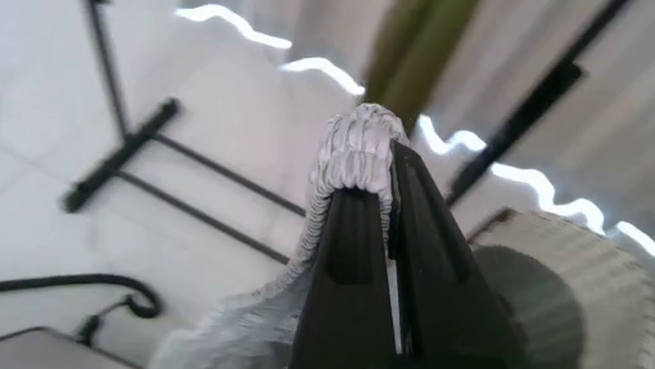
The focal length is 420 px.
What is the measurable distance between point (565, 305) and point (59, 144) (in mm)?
1243

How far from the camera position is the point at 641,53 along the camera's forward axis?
0.990 m

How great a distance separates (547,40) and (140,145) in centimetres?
111.4

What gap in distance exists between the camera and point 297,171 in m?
1.202

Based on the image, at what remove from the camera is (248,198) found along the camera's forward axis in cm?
111.5

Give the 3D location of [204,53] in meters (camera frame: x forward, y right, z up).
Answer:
(1.347, -0.397, 0.427)

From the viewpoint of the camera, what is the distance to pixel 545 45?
42.13 inches

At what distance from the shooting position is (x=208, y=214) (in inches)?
41.88

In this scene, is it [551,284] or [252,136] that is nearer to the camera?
[551,284]

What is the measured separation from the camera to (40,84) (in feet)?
3.727

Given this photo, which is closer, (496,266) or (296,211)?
(496,266)

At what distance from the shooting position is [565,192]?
1.387 metres

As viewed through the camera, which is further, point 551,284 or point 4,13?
point 4,13

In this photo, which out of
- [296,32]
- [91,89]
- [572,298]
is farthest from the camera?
[296,32]

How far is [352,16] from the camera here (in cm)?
126.9

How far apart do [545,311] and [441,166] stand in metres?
0.571

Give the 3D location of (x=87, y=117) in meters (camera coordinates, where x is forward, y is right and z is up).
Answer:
(1.119, -0.637, 0.179)

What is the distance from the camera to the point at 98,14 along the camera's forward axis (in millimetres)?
750

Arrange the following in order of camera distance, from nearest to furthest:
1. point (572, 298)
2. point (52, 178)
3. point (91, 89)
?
point (572, 298) → point (52, 178) → point (91, 89)

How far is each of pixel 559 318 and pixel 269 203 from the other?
2.406ft

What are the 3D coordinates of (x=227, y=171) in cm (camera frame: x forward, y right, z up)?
(114.1, -26.9, 3.6)

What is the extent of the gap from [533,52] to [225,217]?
940mm

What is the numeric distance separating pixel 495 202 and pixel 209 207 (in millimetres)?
879
